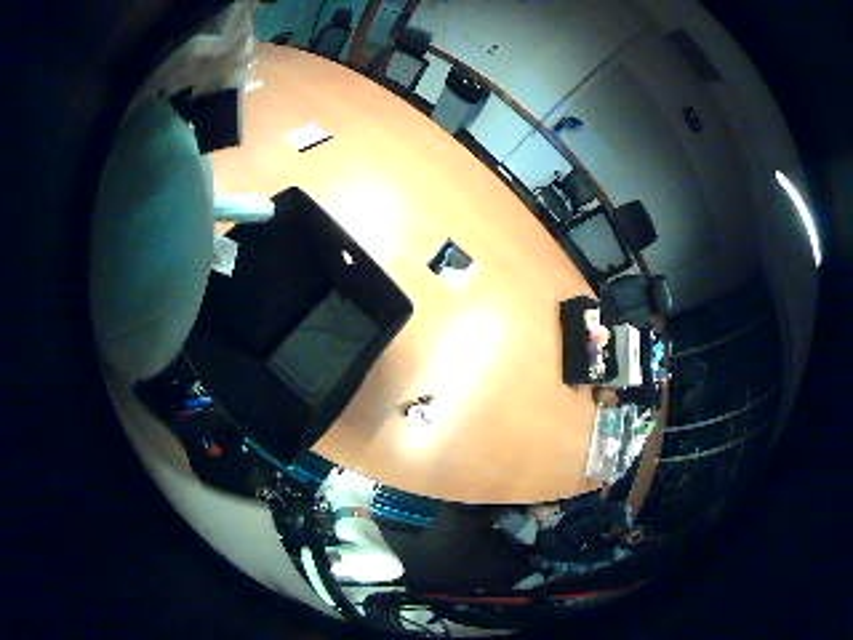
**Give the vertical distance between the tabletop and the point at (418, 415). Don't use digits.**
Four centimetres.

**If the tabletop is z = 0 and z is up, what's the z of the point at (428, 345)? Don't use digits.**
Zero centimetres.

